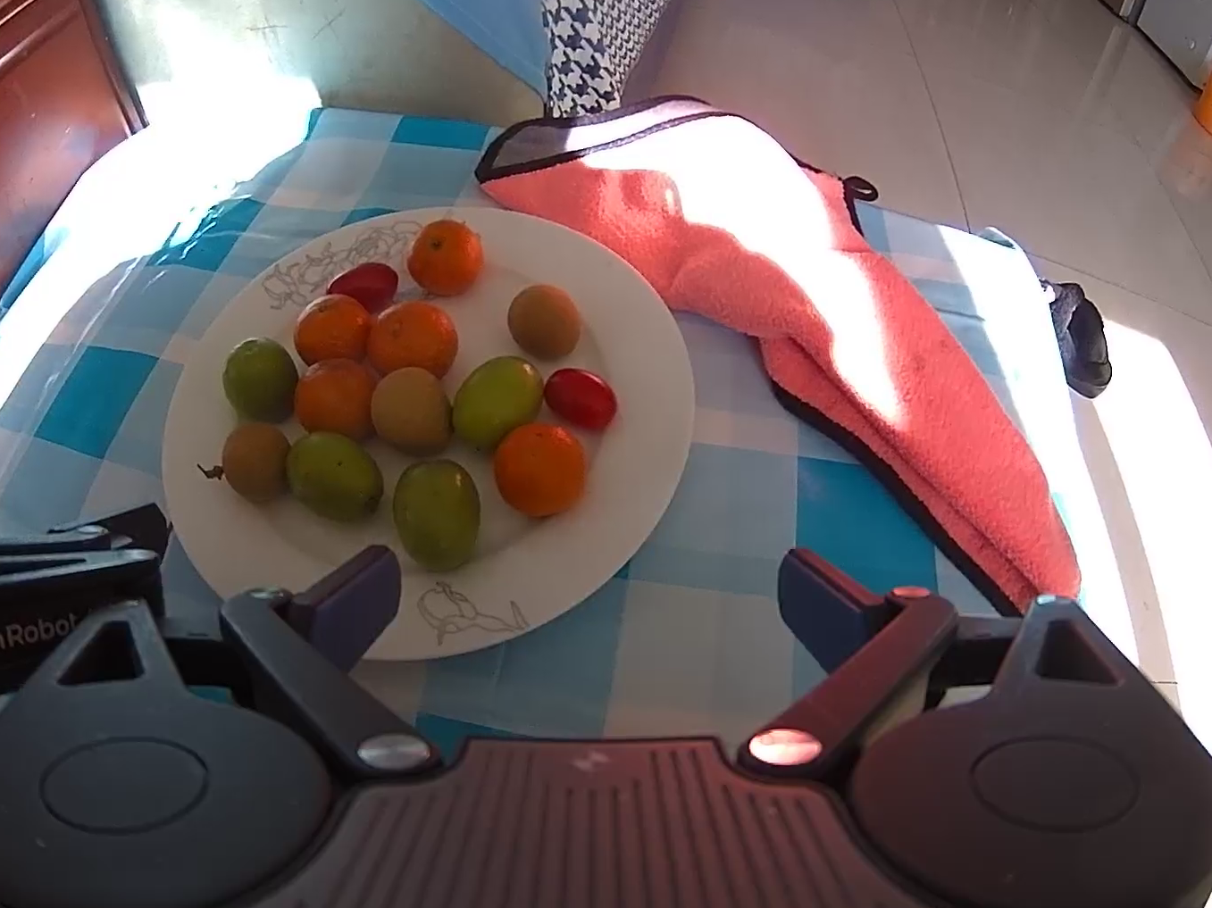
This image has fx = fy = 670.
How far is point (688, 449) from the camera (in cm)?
22.1
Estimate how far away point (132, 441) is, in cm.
23.7
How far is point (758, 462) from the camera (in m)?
0.24
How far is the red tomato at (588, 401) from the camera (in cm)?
23.9
